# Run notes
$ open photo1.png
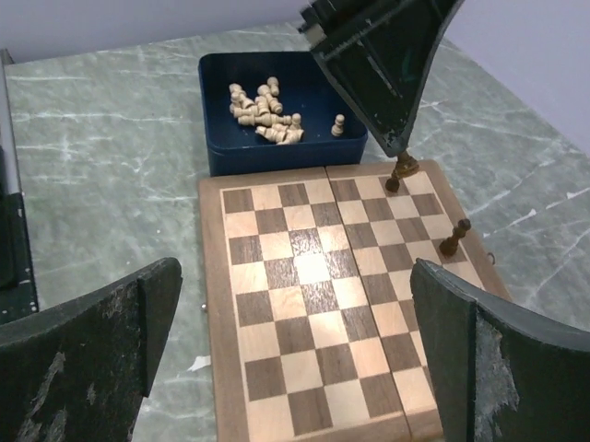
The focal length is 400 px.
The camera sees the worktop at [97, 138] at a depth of 19.6 inches.
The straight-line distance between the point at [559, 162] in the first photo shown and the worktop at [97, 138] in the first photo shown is 24.3 inches.
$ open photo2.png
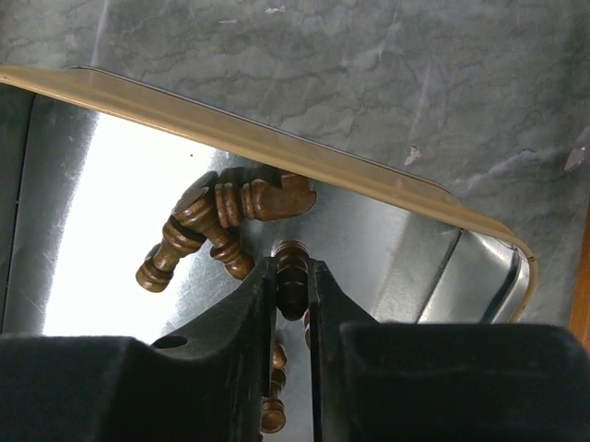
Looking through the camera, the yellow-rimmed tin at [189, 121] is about 4.4 inches away.
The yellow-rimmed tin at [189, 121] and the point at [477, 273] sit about 5.1 inches from each other.
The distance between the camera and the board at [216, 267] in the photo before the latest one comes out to 14.9 inches.
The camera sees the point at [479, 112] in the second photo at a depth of 6.5 inches.
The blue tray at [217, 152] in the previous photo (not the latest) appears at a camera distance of 16.7 inches.
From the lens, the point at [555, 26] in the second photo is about 6.1 inches away.
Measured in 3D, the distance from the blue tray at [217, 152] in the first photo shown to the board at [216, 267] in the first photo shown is 4.9 inches.
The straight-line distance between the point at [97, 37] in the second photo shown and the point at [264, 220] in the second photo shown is 3.5 inches.
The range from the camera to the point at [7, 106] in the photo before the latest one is 20.3 inches.
